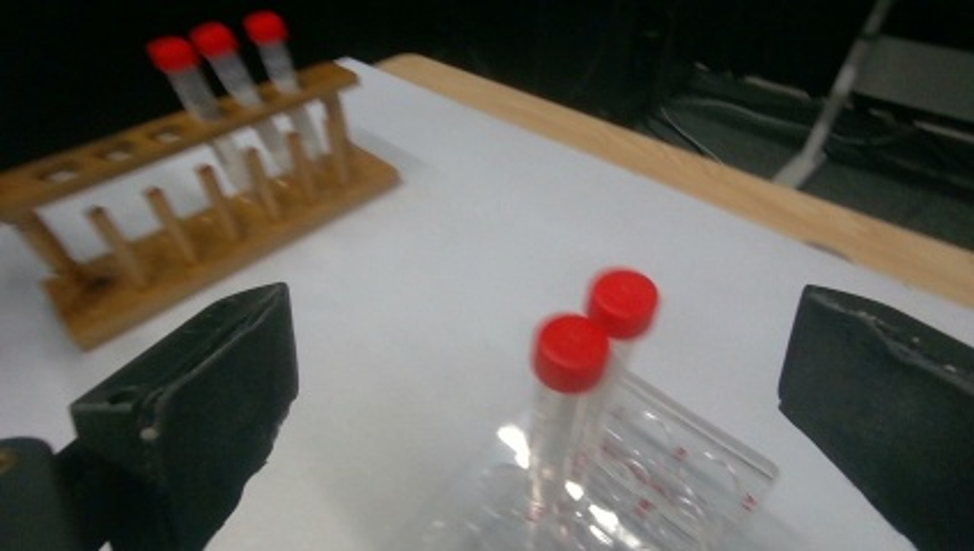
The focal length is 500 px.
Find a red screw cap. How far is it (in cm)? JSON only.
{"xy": [265, 28], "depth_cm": 31.9}
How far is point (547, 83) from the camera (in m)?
1.525
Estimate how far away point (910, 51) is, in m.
1.264
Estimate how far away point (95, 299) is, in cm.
30.4
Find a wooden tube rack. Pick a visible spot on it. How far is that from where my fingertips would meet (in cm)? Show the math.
Where the fingertips would meet: pixel (525, 304), depth ≈ 11.2 cm
Wooden tube rack: pixel (113, 290), depth ≈ 31.0 cm
Ahead = object depth - fingertip depth = 31.0 - 11.2 = 19.8 cm
Right of the fingertips ≈ -24.2 cm
Down from the fingertips ≈ 0.3 cm
Distance = sqrt(ahead^2 + right^2 + down^2) = sqrt(19.8^2 + (-24.2)^2 + 0.3^2) = 31.3 cm
